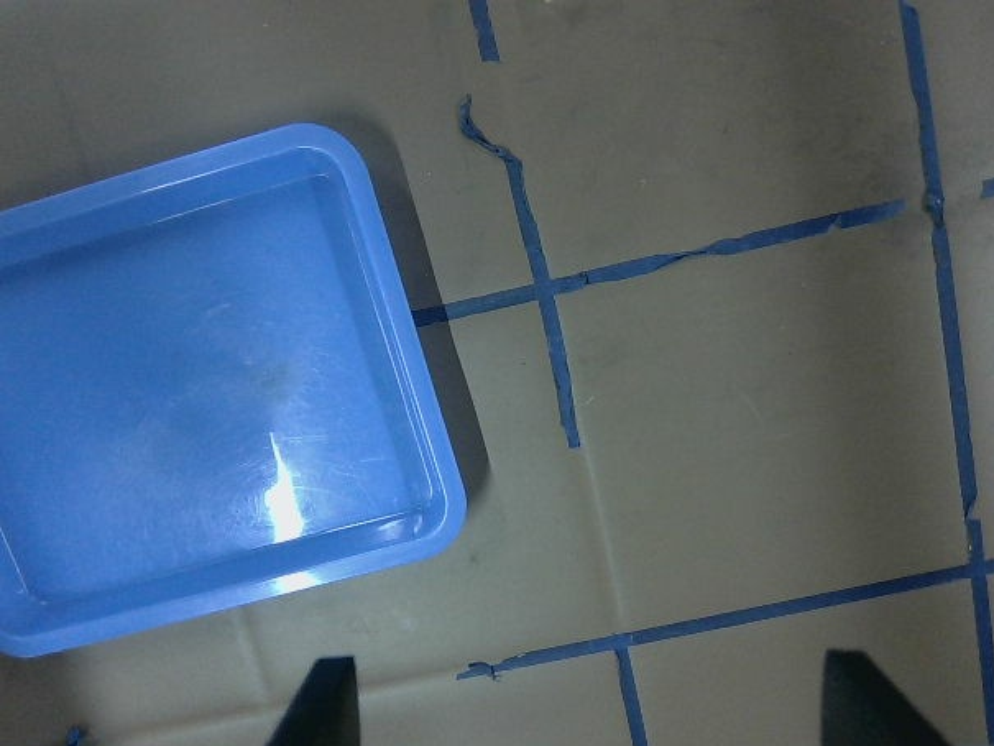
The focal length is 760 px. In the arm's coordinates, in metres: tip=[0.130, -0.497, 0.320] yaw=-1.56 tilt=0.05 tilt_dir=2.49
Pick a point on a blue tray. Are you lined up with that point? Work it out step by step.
Blue tray: at (224, 439)
Where the gripper would land: (567, 417)
Gap right in the picture ~ -0.219 m
Gap up in the picture ~ -0.012 m
Picture right, in the arm's axes = (cos(yaw), sin(yaw)) = (cos(-1.56), sin(-1.56)) = (0.011, -1.000)
Picture up, in the arm's axes = (-sin(yaw), cos(yaw)) = (1.000, 0.011)
Move = gap right * picture right + gap up * picture up = -0.219 * (0.011, -1.000) + (-0.012) * (1.000, 0.011) = (-0.014, 0.219) m
New position = tip + move = (0.130, -0.497) + (-0.014, 0.219) = (0.116, -0.278) m
Length of the move = sqrt((-0.014)**2 + 0.219**2) = 0.219 m
Lined up (within 0.02 m)? 0.219 >= 0.02, so no
